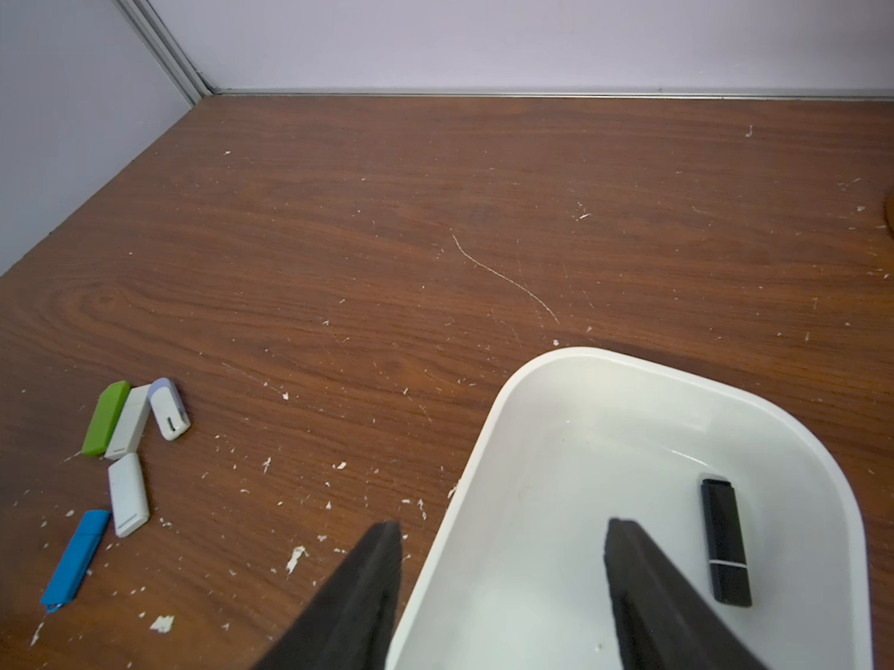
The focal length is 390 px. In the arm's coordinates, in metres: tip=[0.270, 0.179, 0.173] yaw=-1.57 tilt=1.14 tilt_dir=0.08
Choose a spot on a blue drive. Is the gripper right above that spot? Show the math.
Blue drive: pixel (93, 522)
Spot straight below the gripper: (539, 607)
Error right in the picture ≈ -0.314 m
Error up in the picture ≈ 0.048 m
Picture right, in the arm's axes = (cos(yaw), sin(yaw)) = (cos(-1.57), sin(-1.57)) = (0.001, -1.000)
Picture up, in the arm's axes = (-sin(yaw), cos(yaw)) = (1.000, 0.001)
Move = error right × picture right + error up × picture up = -0.314 × (0.001, -1.000) + 0.048 × (1.000, 0.001) = (0.048, 0.314) m
New position = tip + move = (0.270, 0.179) + (0.048, 0.314) = (0.318, 0.493) m
Length of the move = √(0.048² + 0.314²) = 0.318 m
Lined up (within 0.02 m)? 0.318 ≥ 0.02, so no
